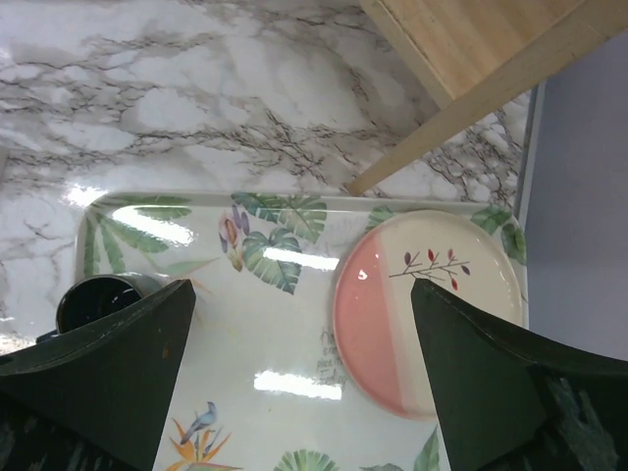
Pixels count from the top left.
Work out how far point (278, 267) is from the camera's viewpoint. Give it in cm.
37.7cm from the camera.
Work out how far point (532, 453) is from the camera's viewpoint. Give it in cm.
7.0cm from the camera.
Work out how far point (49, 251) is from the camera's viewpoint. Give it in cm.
34.6cm from the camera.
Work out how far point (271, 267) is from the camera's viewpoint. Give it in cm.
37.6cm from the camera.
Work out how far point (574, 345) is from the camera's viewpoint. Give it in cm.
38.4cm from the camera.
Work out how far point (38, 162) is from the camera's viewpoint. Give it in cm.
35.0cm from the camera.
